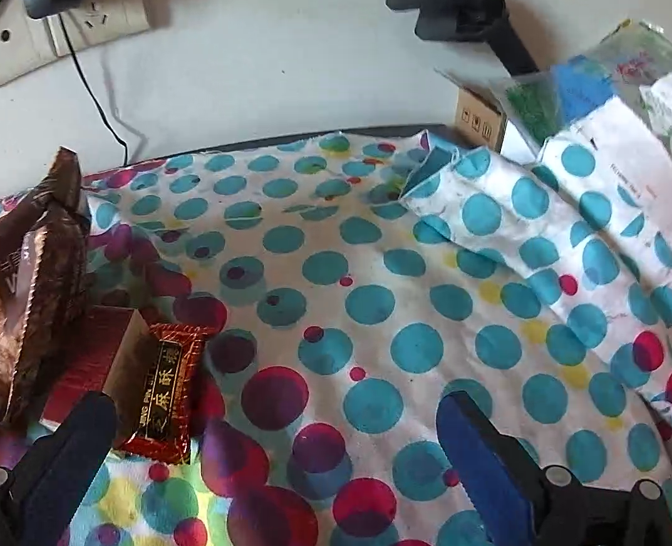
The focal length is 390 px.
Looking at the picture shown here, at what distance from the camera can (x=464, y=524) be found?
0.115 m

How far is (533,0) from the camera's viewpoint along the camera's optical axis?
265mm

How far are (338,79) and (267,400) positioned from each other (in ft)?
0.889

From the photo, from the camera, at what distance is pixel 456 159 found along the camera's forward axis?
20.9 centimetres

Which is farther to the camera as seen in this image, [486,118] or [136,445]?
[486,118]

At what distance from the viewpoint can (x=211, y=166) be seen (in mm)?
285

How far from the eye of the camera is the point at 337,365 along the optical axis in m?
0.164

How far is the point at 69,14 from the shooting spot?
19.7cm

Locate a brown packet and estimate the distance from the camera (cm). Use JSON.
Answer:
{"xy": [34, 297], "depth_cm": 11.3}

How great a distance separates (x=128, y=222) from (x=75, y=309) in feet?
0.305

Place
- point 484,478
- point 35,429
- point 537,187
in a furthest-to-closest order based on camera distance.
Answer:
point 537,187 → point 35,429 → point 484,478

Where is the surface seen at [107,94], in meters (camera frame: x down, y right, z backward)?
(-0.158, -0.190, -0.263)

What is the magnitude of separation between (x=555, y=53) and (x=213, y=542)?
0.468 meters

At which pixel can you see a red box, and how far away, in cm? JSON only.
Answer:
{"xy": [91, 366], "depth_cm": 12.9}

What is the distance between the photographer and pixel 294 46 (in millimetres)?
277

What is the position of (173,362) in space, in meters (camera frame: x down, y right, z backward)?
(0.037, -0.065, -0.143)

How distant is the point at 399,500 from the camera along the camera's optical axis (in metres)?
0.123

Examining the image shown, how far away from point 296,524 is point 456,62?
1.199ft

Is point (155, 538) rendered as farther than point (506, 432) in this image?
No

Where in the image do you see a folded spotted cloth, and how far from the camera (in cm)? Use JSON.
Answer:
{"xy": [560, 222], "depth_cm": 18.3}

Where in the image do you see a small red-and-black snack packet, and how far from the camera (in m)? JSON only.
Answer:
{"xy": [163, 397], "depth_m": 0.133}
